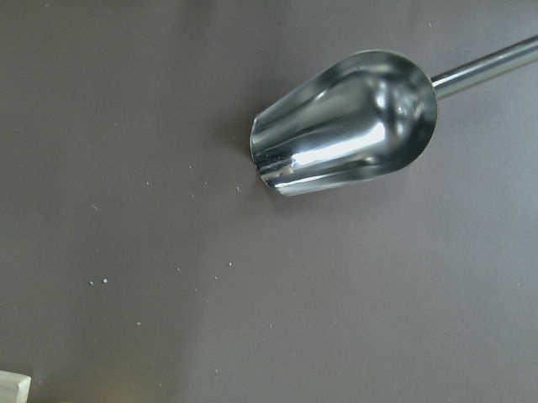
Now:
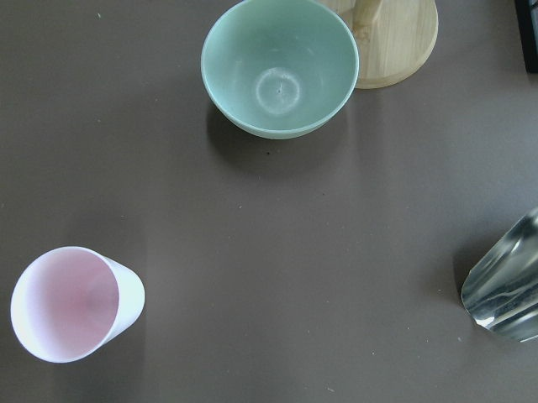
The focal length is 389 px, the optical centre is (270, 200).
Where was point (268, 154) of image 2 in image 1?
out of view
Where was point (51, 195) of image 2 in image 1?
out of view
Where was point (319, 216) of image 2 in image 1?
[130, 35]
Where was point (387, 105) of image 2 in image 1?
out of view
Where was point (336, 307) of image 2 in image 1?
[122, 131]
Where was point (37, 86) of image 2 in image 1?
out of view
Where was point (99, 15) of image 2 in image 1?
out of view
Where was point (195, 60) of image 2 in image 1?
out of view
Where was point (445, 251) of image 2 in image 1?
[251, 101]
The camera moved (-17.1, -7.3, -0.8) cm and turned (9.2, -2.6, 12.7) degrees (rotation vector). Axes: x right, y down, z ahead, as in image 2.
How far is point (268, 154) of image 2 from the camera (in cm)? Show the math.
Same point in image 1: out of view, so can't triangulate
Estimated depth ≈ 37.4 cm
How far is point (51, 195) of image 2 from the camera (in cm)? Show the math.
Same point in image 1: out of view, so can't triangulate
Estimated depth ≈ 36.8 cm
